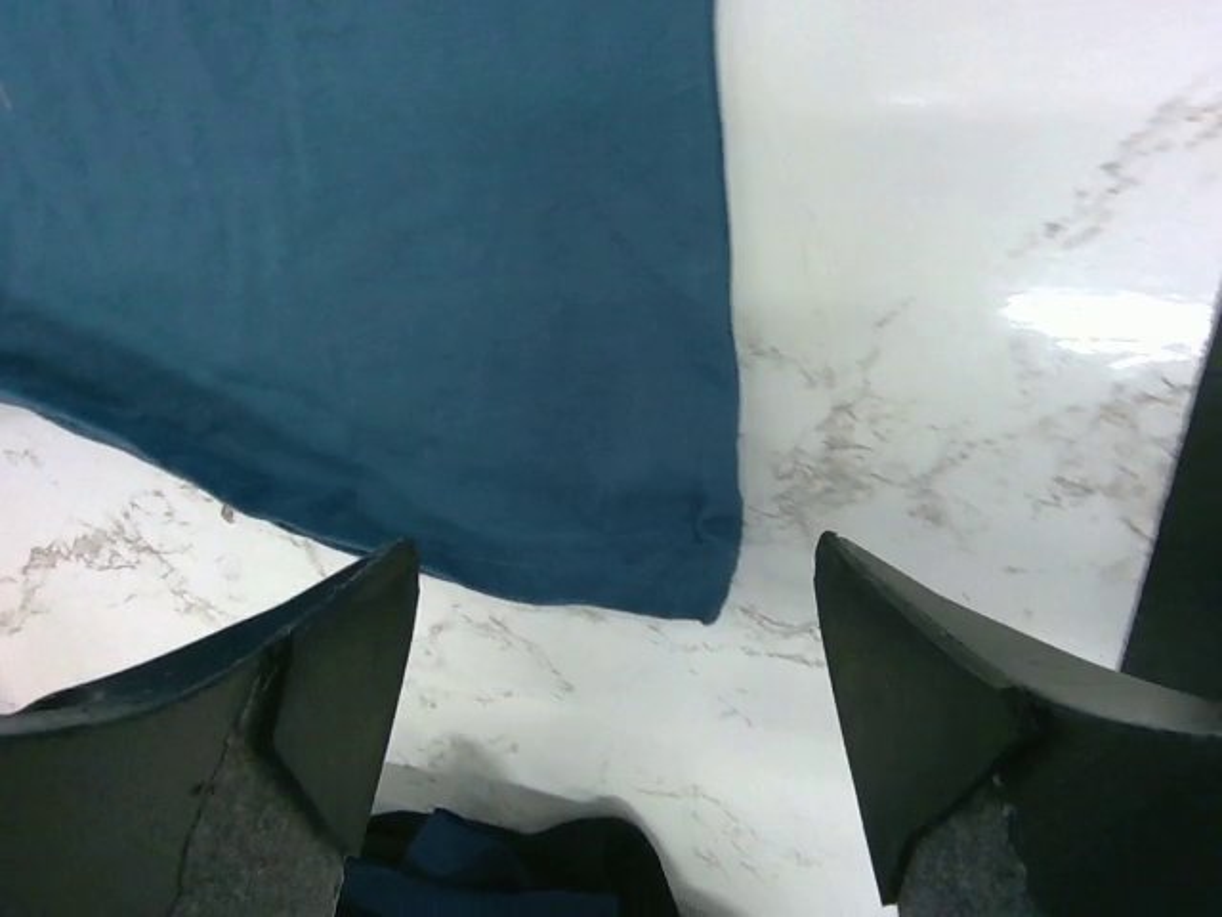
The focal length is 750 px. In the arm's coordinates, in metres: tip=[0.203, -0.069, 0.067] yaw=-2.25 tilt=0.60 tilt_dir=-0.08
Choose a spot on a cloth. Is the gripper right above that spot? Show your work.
Cloth: at (440, 864)
Spot straight below the gripper: (693, 453)
Gap right in the picture ≈ -0.071 m
Gap up in the picture ≈ -0.143 m
Picture right, in the arm's axes = (cos(yaw), sin(yaw)) = (cos(-2.25), sin(-2.25)) = (-0.628, -0.778)
Picture up, in the arm's axes = (-sin(yaw), cos(yaw)) = (0.778, -0.628)
Move = gap right * picture right + gap up * picture up = -0.071 * (-0.628, -0.778) + (-0.143) * (0.778, -0.628) = (-0.067, 0.145) m
Target = tip + move = (0.203, -0.069) + (-0.067, 0.145) = (0.136, 0.076) m
Distance to move = sqrt((-0.067)^2 + 0.145^2) = 0.160 m
Lined up (within 0.02 m)? 0.160 >= 0.02, so no
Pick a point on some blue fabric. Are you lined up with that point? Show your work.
Blue fabric: at (375, 266)
Spot straight below the gripper: (693, 453)
Gap right in the picture ≈ -0.093 m
Gap up in the picture ≈ 0.044 m
Picture right, in the arm's axes = (cos(yaw), sin(yaw)) = (cos(-2.25), sin(-2.25)) = (-0.628, -0.778)
Picture up, in the arm's axes = (-sin(yaw), cos(yaw)) = (0.778, -0.628)
Move = gap right * picture right + gap up * picture up = -0.093 * (-0.628, -0.778) + 0.044 * (0.778, -0.628) = (0.093, 0.045) m
Target = tip + move = (0.203, -0.069) + (0.093, 0.045) = (0.296, -0.024) m
Distance to move = sqrt(0.093^2 + 0.045^2) = 0.103 m
Lined up (within 0.02 m)? 0.103 >= 0.02, so no
